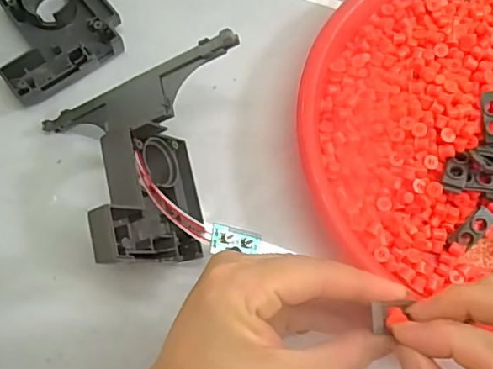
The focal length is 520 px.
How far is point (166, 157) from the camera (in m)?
0.26
